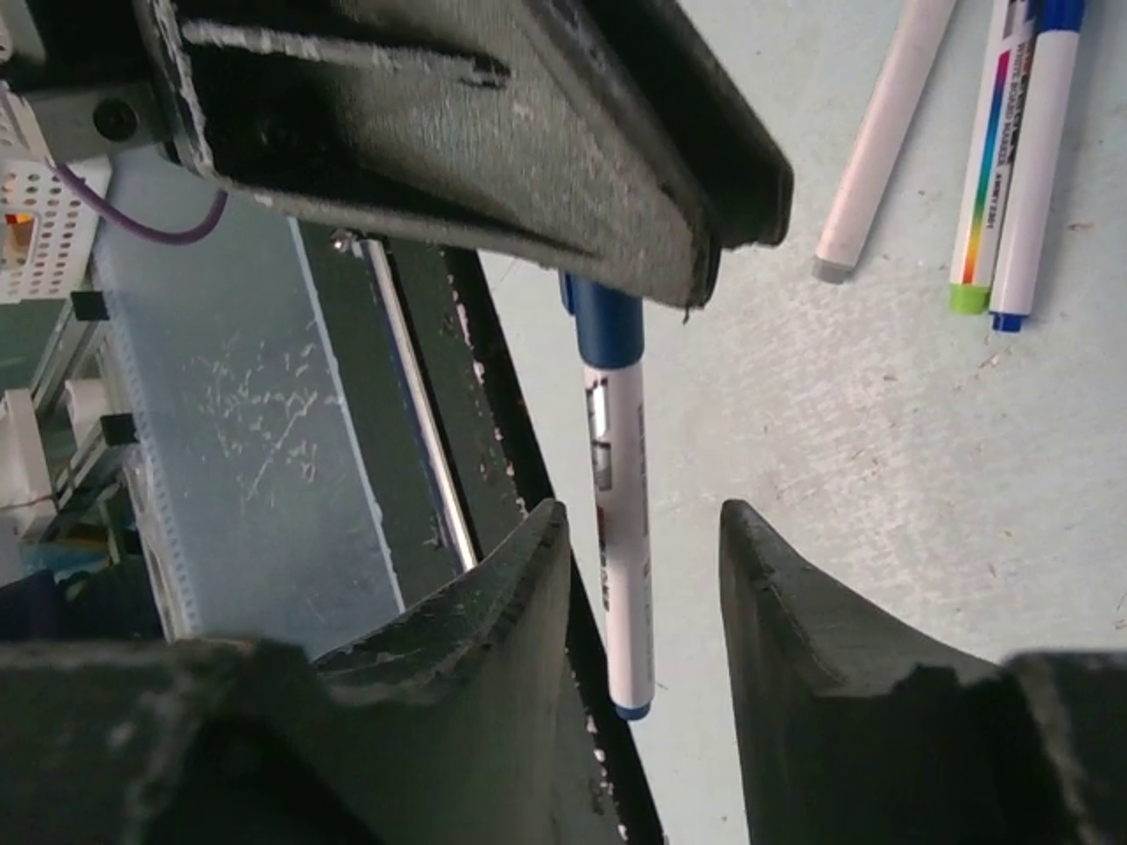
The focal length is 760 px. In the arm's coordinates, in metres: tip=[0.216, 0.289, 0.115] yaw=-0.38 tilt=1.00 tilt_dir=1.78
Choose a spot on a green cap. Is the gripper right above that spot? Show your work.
Green cap: at (969, 298)
Going straight down, the gripper lands at: (881, 451)
Gap right in the image ≈ 0.029 m
Gap up in the image ≈ 0.044 m
Image right, in the arm's axes = (cos(yaw), sin(yaw)) = (cos(-0.38), sin(-0.38)) = (0.929, -0.371)
Image up, in the arm's axes = (-sin(yaw), cos(yaw)) = (0.371, 0.929)
Move = gap right * image right + gap up * image up = 0.029 * (0.929, -0.371) + 0.044 * (0.371, 0.929) = (0.043, 0.030) m
New position = tip + move = (0.216, 0.289) + (0.043, 0.030) = (0.259, 0.319) m
Length of the move = sqrt(0.043^2 + 0.030^2) = 0.052 m
Lined up (within 0.02 m)? 0.052 >= 0.02, so no
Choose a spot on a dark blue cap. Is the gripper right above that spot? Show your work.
Dark blue cap: at (606, 312)
Going straight down, the gripper lands at: (881, 451)
Gap right in the image ≈ 0.016 m (as if seen from straight overhead; perspective puts the point's pixel left of the landing spot)
Gap up in the image ≈ 0.038 m
Image right, in the arm's axes = (cos(yaw), sin(yaw)) = (cos(-0.38), sin(-0.38)) = (0.929, -0.371)
Image up, in the arm's axes = (-sin(yaw), cos(yaw)) = (0.371, 0.929)
Move = gap right * image right + gap up * image up = 0.016 * (0.929, -0.371) + 0.038 * (0.371, 0.929) = (0.029, 0.029) m
New position = tip + move = (0.216, 0.289) + (0.029, 0.029) = (0.245, 0.318) m
Length of the move = sqrt(0.029^2 + 0.029^2) = 0.041 m
Lined up (within 0.02 m)? 0.041 >= 0.02, so no
